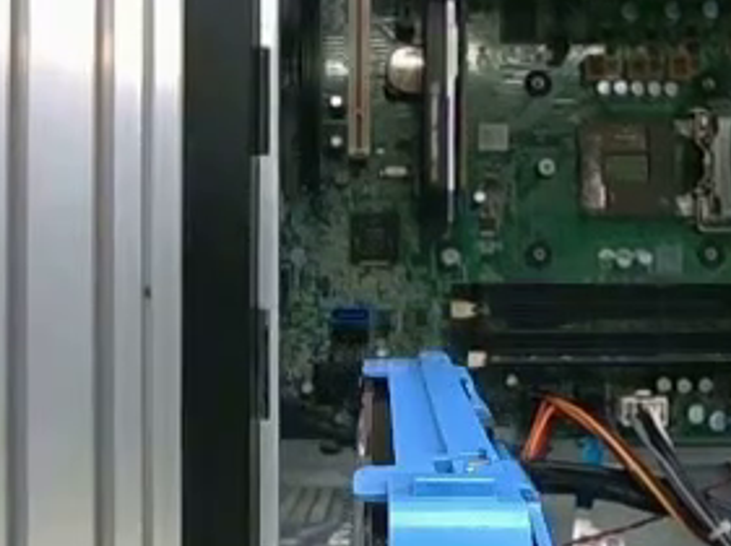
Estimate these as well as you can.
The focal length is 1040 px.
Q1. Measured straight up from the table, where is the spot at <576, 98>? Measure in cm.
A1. 2.1 centimeters

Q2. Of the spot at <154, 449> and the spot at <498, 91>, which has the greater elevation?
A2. the spot at <498, 91>

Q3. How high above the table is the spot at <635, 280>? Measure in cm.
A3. 2.1 centimeters

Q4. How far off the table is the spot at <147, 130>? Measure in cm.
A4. 0.0 centimeters

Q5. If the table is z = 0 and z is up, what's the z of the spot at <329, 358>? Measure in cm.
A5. 2.3 centimeters

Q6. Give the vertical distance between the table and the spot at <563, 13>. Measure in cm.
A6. 2.1 centimeters

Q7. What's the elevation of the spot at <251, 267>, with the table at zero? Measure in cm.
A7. 17.4 centimeters

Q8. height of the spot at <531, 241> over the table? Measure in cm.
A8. 2.0 centimeters

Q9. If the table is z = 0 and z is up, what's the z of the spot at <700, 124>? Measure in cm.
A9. 2.6 centimeters

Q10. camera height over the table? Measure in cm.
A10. 46.8 centimeters

